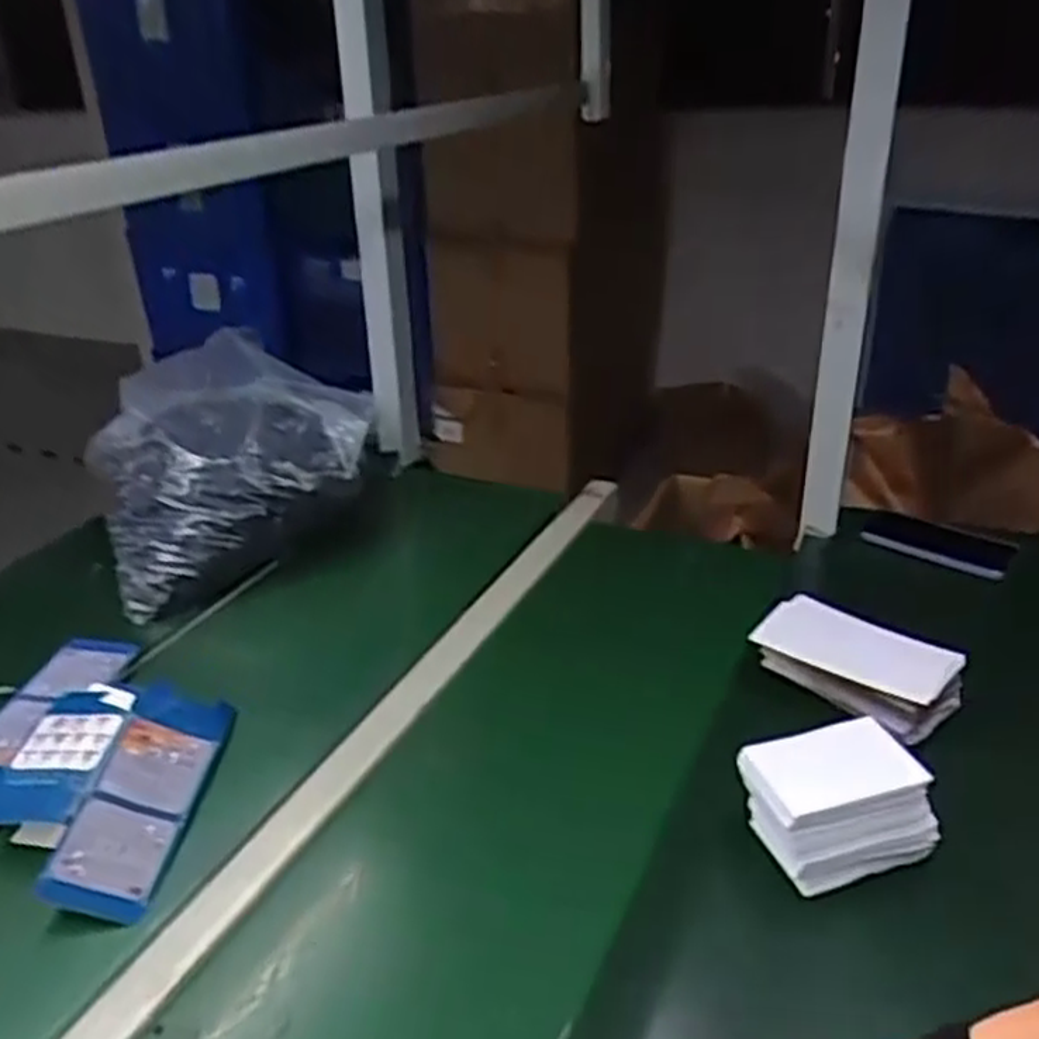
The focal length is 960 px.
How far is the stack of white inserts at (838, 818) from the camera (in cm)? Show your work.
Edge pixels: (750, 826), (933, 780)
True size ≈ 14.0 cm
Size in pixels = sqrt((933 - 750)^2 + (826 - 780)^2) = 189 px
Depth = focal length * true size / size in pixels = 960 * 14.0 / 189 = 71.1 cm
